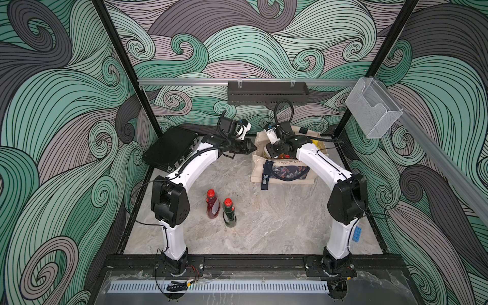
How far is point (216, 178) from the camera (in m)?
1.025
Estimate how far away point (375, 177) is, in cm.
92.8
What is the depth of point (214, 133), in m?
1.261
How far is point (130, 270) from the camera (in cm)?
74.7
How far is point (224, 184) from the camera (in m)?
0.999
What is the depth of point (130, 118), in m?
0.949
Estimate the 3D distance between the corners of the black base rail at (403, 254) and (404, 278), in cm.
9.7
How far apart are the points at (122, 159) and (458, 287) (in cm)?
134.8
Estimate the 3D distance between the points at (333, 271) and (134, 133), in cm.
110.6
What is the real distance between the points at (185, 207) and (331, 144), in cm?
101.9
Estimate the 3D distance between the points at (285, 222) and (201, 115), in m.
0.784
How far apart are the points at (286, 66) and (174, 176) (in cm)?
76.7
